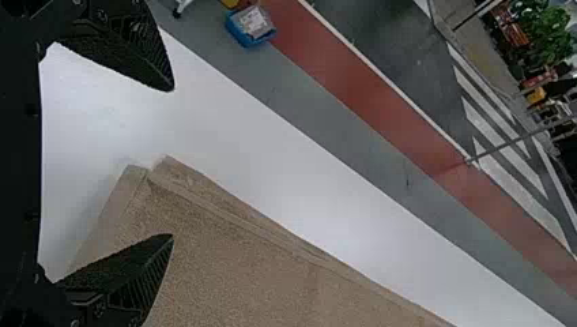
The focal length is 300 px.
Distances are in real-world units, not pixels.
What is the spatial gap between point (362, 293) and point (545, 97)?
321.36 inches

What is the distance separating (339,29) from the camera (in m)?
2.830

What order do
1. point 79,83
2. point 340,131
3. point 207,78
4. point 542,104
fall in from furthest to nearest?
point 542,104 → point 340,131 → point 207,78 → point 79,83

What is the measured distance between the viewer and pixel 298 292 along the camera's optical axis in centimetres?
32.5

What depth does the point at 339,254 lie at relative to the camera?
0.389 m

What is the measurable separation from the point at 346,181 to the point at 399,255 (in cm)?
14.2

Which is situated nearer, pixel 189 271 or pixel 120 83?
pixel 189 271

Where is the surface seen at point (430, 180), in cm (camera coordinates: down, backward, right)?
(15.7, -254.2, 122.9)

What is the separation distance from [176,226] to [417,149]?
2.706m

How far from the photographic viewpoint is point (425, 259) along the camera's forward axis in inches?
19.57

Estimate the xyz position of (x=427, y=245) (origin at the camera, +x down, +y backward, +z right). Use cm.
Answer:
(14.8, -51.9, 24.7)

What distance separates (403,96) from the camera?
9.943ft

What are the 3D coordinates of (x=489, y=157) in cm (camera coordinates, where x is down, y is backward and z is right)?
(-6.5, -382.1, 262.2)

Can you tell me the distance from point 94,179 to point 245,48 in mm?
1721

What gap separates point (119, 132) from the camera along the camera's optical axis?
0.288 meters

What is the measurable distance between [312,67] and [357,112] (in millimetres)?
491

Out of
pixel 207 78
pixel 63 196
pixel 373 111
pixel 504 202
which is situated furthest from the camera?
pixel 504 202

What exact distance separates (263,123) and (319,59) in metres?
2.065

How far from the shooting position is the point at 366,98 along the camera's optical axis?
250.7 centimetres

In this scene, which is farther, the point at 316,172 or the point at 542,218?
the point at 542,218

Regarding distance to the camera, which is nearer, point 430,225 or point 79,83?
point 79,83

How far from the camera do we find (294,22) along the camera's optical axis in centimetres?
234.7

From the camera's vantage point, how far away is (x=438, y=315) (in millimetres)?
456
